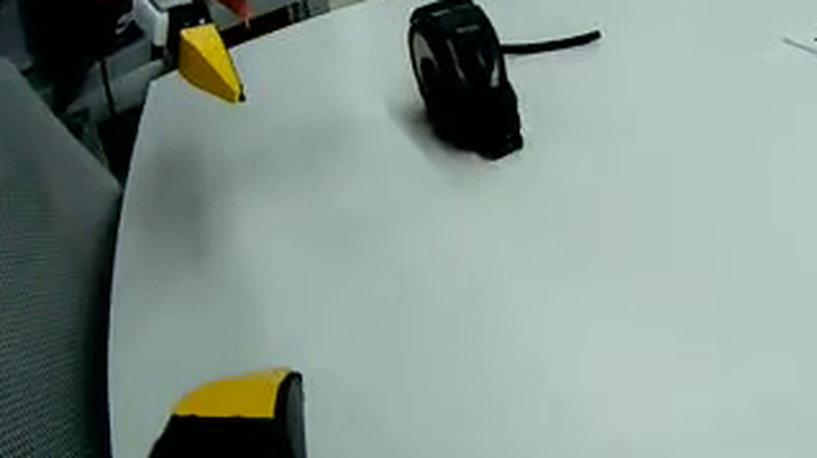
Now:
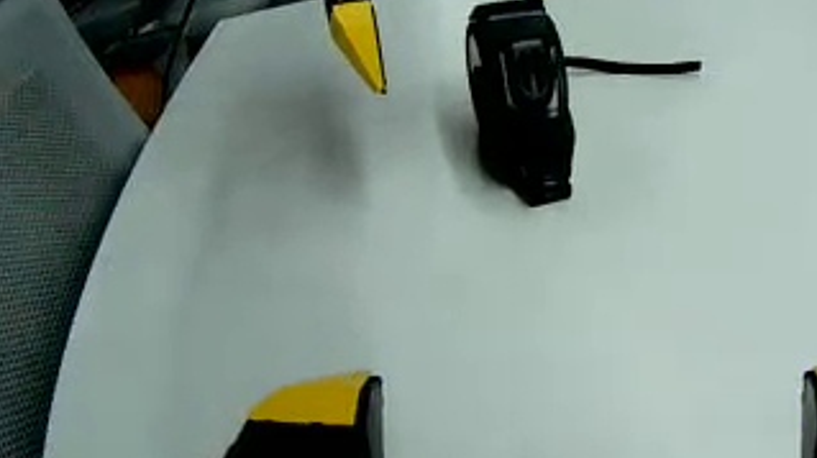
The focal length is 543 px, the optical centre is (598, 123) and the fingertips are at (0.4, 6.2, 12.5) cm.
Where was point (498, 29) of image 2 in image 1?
[441, 22]
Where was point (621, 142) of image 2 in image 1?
[549, 103]
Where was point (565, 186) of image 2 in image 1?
[518, 137]
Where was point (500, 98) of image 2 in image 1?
[452, 76]
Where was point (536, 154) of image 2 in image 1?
[489, 119]
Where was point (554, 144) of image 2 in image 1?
[502, 107]
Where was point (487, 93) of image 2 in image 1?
[438, 76]
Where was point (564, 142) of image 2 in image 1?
[509, 103]
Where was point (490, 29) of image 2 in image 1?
[434, 23]
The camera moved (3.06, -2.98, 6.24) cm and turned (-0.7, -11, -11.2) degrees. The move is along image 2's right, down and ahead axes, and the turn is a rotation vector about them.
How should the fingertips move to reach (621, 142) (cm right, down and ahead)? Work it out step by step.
Same point in image 1: (549, 103)
Lens distortion: small
With the camera's turn undone = (549, 103) rotated by (0.7, 11, 11.2) degrees = (658, 97)
Parallax in y = 97 - 142 = -45 px
Pixels from centre = 97 - 123 = -26 px
Depth = (focal length * move down - pixels from centre * move ahead) / parallax = (543 * (-2.98) - (-26) * 6.24) / (-45) = (-1618.14 - (-162.24)) / (-45) = -1455.9 / (-45) = 32.4 cm
Right of the camera = (x - centre x) * depth / focal length = (621 - 598) * 32.4 / 543 = 1.4 cm
Down from the camera = (y - centre y) * depth / focal length = (142 - 123) * 32.4 / 543 = 1.1 cm
Offset = (right, down, depth) - fingertips = (1.4, 1.1, 32.4) - (0.4, 6.2, 12.5) = (1.0, -5.1, 19.9) cm
Between the fingers? no
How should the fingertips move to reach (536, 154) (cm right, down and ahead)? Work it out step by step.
Same point in image 1: (489, 119)
Lens distortion: small
With the camera's turn undone = (489, 119) rotated by (0.7, 11, 11.2) degrees = (597, 102)
Parallax in x = 597 - 536 = 61 px
Pixels from centre = 597 - 598 = -1 px
Depth = (focal length * move right - pixels from centre * move ahead) / parallax = (543 * 3.06 - (-1) * 6.24) / 61 = (1661.58 - (-6.24)) / 61 = 1667.82 / 61 = 27.3 cm
Right of the camera = (x - centre x) * depth / focal length = (536 - 598) * 27.3 / 543 = -3.1 cm
Down from the camera = (y - centre y) * depth / focal length = (154 - 123) * 27.3 / 543 = 1.6 cm
Offset = (right, down, depth) - fingertips = (-3.1, 1.6, 27.3) - (0.4, 6.2, 12.5) = (-3.5, -4.6, 14.8) cm
Between the fingers? no
